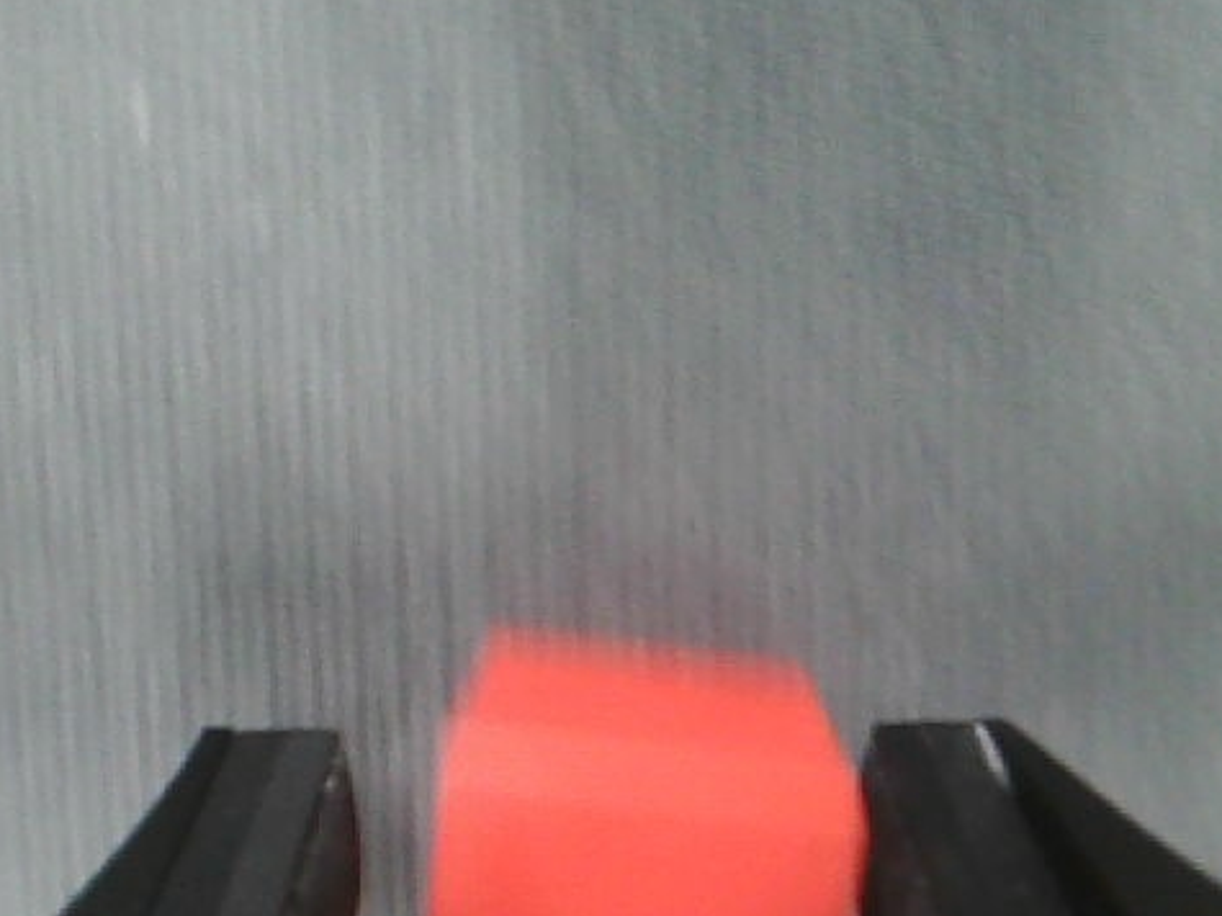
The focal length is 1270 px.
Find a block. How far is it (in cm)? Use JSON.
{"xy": [636, 876], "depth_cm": 10.0}
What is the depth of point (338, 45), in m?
0.13
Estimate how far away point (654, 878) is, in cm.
10.0
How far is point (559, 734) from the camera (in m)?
0.11
